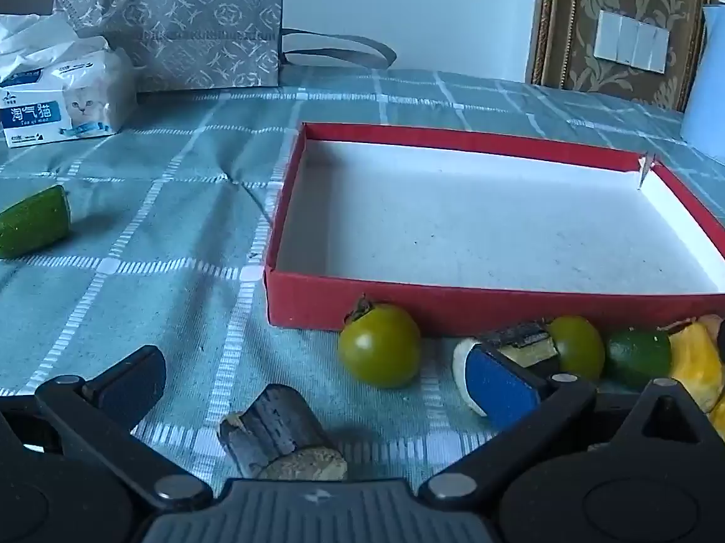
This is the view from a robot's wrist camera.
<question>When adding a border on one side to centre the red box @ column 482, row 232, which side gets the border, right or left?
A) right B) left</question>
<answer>A</answer>
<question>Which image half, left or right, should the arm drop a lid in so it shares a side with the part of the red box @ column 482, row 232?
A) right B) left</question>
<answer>A</answer>
